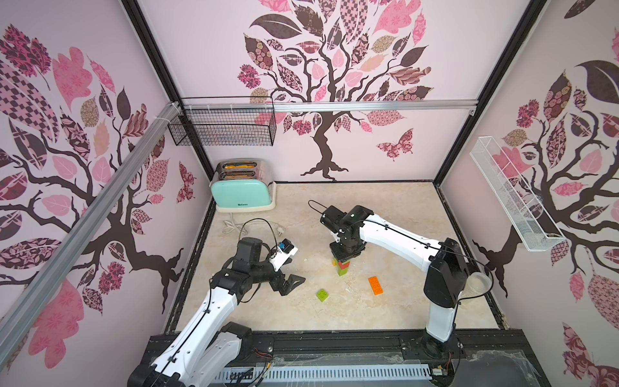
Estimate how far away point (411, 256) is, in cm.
51.7
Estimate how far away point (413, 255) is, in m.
0.509
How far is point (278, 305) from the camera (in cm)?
85.0
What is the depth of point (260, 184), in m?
1.004
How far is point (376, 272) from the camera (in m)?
0.924
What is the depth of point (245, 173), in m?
1.038
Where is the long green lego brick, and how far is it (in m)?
(342, 272), 0.904 m
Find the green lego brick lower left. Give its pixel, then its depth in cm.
(322, 295), 85.3 cm
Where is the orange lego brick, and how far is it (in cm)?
(377, 288), 87.8 cm
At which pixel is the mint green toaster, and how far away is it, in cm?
(244, 182), 101.0 cm
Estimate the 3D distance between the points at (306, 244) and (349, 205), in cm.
30.1
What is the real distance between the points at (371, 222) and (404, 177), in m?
0.781
